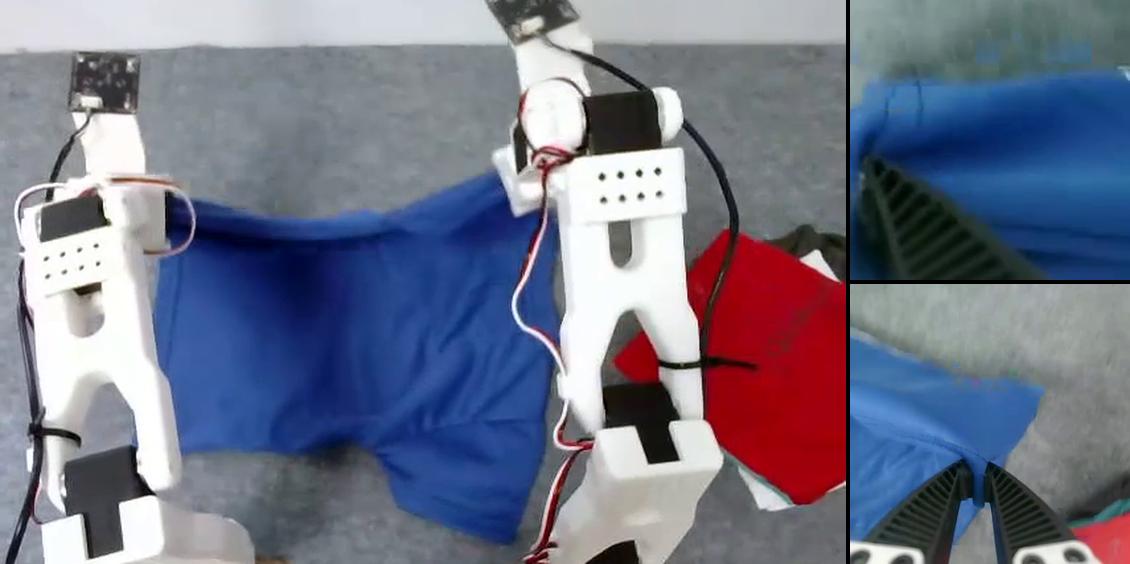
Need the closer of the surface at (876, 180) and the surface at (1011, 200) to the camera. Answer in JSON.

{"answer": "surface at (876, 180)"}

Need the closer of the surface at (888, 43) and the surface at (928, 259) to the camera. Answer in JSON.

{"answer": "surface at (928, 259)"}

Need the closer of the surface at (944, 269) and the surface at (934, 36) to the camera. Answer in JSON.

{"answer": "surface at (944, 269)"}

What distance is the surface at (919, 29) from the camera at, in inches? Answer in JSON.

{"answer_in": 7.6}

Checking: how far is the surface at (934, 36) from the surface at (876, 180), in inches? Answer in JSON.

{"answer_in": 3.1}

